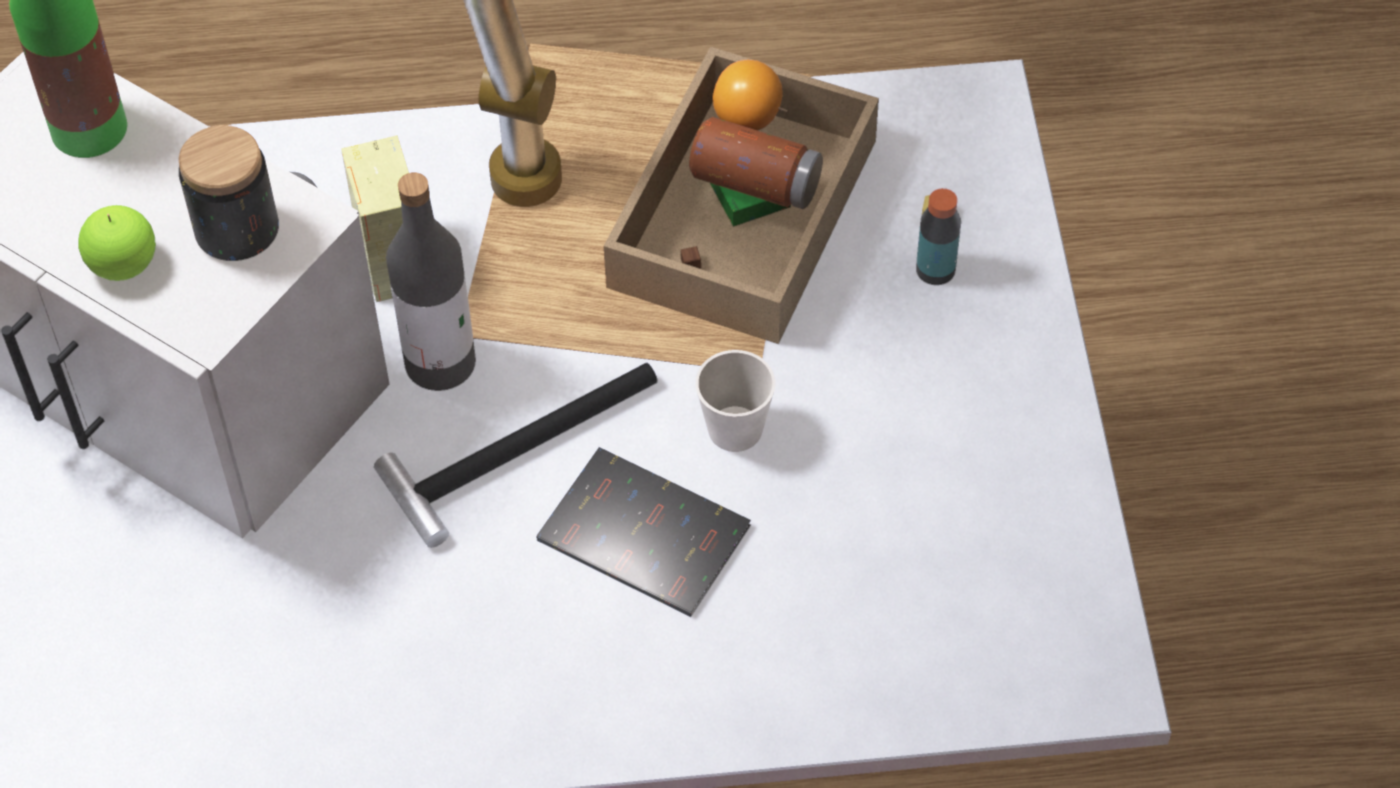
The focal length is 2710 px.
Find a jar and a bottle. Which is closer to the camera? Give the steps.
Jar: pixel (228, 193), depth ≈ 250.5 cm
Bottle: pixel (939, 238), depth ≈ 285.9 cm
Comparison: 250.5 < 285.9
Answer: jar
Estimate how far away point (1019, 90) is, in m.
3.08
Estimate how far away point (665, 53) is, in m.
4.11
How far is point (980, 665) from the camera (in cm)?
266.8
